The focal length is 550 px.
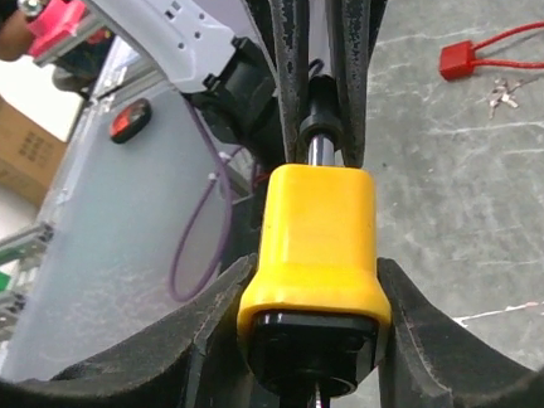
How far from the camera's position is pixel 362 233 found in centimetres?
11.0

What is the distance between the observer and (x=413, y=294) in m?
0.11

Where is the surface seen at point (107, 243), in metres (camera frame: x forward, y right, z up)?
(0.779, -0.221, -0.054)

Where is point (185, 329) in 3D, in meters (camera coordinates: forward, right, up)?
(0.095, -0.014, -0.021)

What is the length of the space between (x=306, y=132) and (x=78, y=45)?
1.51 meters

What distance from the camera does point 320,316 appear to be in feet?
0.33

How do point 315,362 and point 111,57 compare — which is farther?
point 111,57

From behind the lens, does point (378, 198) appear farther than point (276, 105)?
No

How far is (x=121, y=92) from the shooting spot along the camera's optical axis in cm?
107.4

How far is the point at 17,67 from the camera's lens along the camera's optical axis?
3.21 meters

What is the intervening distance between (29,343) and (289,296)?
2.482 feet

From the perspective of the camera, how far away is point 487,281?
39.6cm

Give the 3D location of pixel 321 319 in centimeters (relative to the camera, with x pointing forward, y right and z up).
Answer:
(9.9, 0.9, -2.1)

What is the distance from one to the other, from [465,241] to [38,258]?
27.08 inches

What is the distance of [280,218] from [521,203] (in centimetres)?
35.7

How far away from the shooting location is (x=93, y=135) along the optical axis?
1030 mm

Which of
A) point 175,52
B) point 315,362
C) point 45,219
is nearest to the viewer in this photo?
point 315,362

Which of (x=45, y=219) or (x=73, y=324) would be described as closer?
(x=73, y=324)

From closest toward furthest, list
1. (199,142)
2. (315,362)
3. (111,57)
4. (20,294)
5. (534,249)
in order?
(315,362) → (534,249) → (199,142) → (20,294) → (111,57)

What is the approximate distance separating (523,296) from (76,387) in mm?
371

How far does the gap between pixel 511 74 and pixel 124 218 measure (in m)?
0.54

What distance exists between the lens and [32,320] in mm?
795

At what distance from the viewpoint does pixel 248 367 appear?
0.11 meters
